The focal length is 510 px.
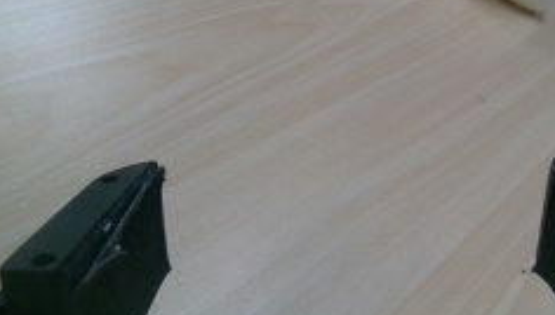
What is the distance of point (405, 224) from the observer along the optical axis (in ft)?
0.637

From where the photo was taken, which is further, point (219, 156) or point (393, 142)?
point (393, 142)

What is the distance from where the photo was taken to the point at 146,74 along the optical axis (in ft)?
0.729

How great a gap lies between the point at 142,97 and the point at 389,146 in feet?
0.349

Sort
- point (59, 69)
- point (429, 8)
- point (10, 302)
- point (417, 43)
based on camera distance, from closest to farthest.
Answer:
point (10, 302) < point (59, 69) < point (417, 43) < point (429, 8)

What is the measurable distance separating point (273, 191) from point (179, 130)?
0.150 ft

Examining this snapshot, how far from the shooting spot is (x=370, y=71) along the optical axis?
0.253m

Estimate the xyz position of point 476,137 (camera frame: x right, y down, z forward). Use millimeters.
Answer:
(94, -9, 235)

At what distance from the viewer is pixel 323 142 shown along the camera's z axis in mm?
215

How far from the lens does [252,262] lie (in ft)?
0.566

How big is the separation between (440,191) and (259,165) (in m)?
0.076

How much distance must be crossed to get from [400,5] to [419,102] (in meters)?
0.086

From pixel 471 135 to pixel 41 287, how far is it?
0.688ft

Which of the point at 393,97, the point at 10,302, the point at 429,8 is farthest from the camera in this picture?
the point at 429,8

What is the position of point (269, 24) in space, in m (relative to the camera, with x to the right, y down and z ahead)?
(-0.004, -0.068, 0.263)

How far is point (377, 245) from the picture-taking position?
0.186 meters

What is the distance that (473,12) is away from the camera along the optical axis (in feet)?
1.027

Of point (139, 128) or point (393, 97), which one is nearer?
point (139, 128)

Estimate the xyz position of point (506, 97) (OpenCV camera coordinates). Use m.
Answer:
(0.120, -0.031, 0.260)

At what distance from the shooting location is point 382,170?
21.1cm

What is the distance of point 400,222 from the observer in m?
0.195

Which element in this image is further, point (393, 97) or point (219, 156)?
point (393, 97)

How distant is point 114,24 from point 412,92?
5.72 inches
